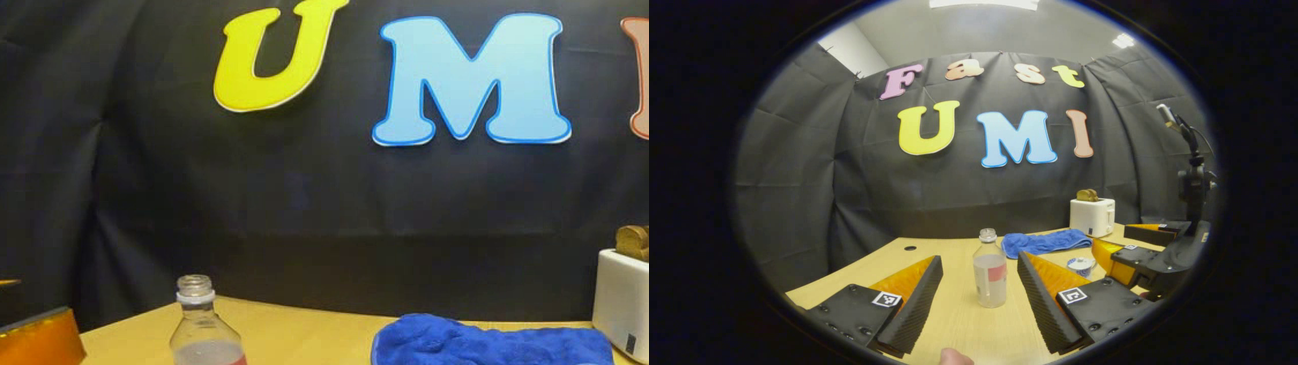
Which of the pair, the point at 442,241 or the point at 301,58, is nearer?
the point at 442,241

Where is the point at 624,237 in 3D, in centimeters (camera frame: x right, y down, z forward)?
(44.6, 8.6, 41.3)

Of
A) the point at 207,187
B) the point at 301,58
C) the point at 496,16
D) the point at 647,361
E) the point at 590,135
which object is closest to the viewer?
the point at 647,361

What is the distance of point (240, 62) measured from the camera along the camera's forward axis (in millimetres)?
817

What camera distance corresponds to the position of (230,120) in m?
0.816

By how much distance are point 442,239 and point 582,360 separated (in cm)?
34.3

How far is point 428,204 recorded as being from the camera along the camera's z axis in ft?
2.061

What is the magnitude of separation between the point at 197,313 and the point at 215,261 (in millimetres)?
602

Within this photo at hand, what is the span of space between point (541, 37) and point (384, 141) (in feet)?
1.254

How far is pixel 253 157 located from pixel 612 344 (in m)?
0.782

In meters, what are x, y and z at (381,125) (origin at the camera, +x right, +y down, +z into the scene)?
(0.101, -0.120, 0.674)

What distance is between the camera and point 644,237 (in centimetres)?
36.0

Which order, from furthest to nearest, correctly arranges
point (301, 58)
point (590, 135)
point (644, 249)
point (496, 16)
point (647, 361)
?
1. point (301, 58)
2. point (496, 16)
3. point (590, 135)
4. point (644, 249)
5. point (647, 361)

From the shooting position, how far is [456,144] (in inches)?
24.17

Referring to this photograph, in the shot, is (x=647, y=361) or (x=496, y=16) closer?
(x=647, y=361)

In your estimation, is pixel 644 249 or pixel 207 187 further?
pixel 207 187

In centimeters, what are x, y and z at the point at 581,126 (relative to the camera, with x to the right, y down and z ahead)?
(43.5, -12.9, 52.5)

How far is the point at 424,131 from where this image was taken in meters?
0.639

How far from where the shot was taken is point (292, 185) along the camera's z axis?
742 mm

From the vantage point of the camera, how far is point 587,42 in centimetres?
53.3

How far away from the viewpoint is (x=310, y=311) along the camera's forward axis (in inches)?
28.48

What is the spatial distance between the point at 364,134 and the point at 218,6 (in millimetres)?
654

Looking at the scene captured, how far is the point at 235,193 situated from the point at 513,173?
570 millimetres
